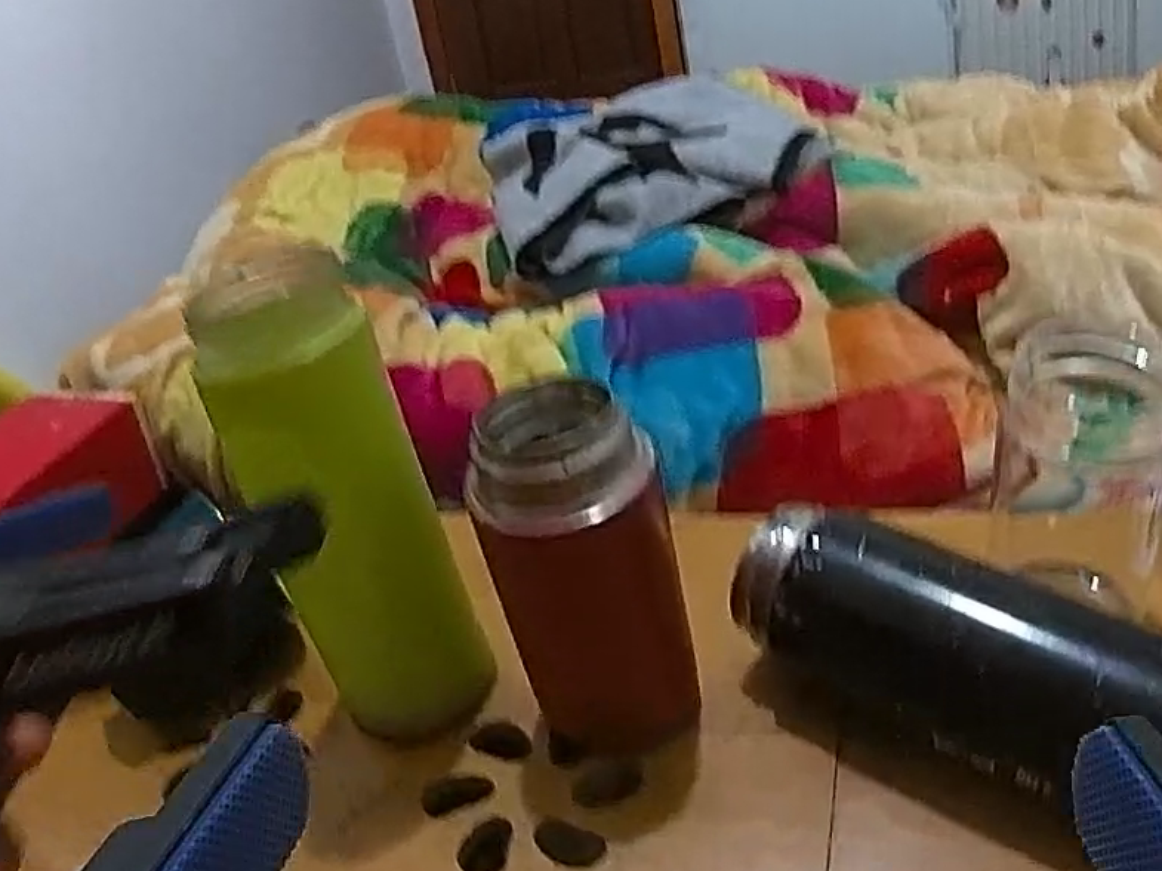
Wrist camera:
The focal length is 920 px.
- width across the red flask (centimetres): 5.8
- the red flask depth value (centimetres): 26.9
